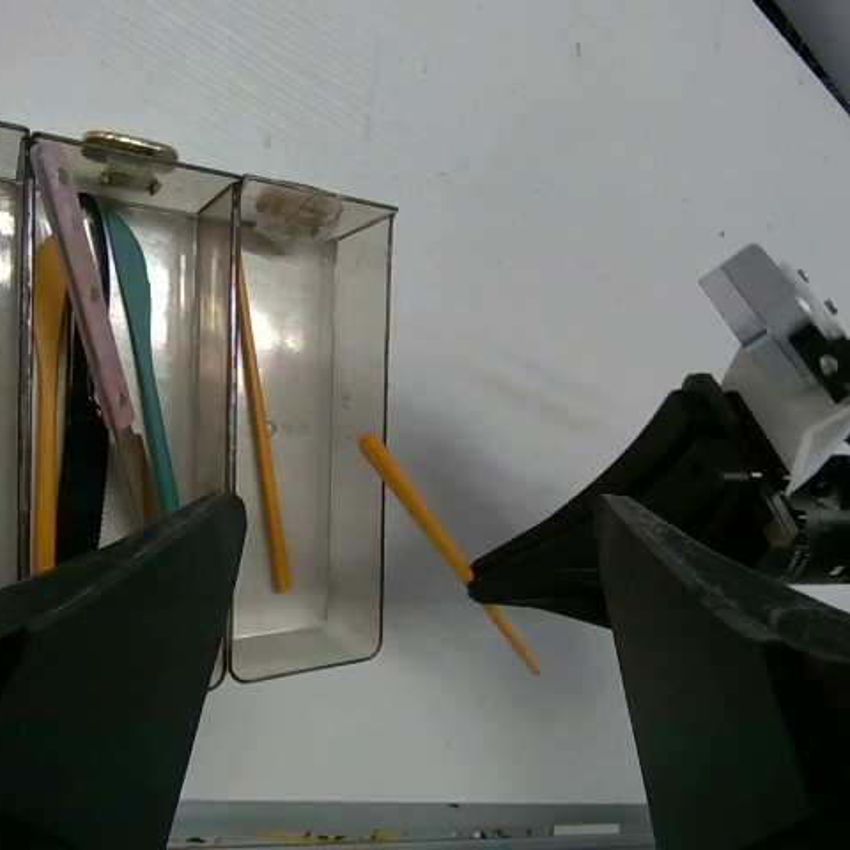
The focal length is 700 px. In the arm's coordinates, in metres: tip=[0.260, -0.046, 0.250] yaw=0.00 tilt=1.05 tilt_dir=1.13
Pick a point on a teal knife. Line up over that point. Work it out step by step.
Teal knife: pixel (130, 264)
Going straight down, the gripper lands at: (152, 474)
Gap right in the image ≈ -0.011 m
Gap up in the image ≈ 0.101 m
Image right, in the arm's axes = (cos(yaw), sin(yaw)) = (cos(0.00), sin(0.00)) = (1.000, 0.000)
Image up, in the arm's axes = (-sin(yaw), cos(yaw)) = (0.000, 1.000)
Move = gap right × image right + gap up × image up = -0.011 × (1.000, 0.000) + 0.101 × (0.000, 1.000) = (-0.011, 0.101) m
Target = tip + move = (0.260, -0.046) + (-0.011, 0.101) = (0.249, 0.055) m
Length of the move = √((-0.011)² + 0.101²) = 0.102 m
Lined up before the move (within 0.02 m)? 0.102 ≥ 0.02, so no
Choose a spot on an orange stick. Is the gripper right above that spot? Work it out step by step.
Orange stick: pixel (378, 455)
Going straight down, the gripper lands at: (152, 474)
Gap right in the image ≈ 0.104 m
Gap up in the image ≈ 0.009 m
Image right, in the arm's axes = (cos(yaw), sin(yaw)) = (cos(0.00), sin(0.00)) = (1.000, 0.000)
Image up, in the arm's axes = (-sin(yaw), cos(yaw)) = (0.000, 1.000)
Move = gap right × image right + gap up × image up = 0.104 × (1.000, 0.000) + 0.009 × (0.000, 1.000) = (0.104, 0.009) m
Target = tip + move = (0.260, -0.046) + (0.104, 0.009) = (0.364, -0.037) m
Length of the move = √(0.104² + 0.009²) = 0.104 m
Lined up (within 0.02 m)? 0.104 ≥ 0.02, so no
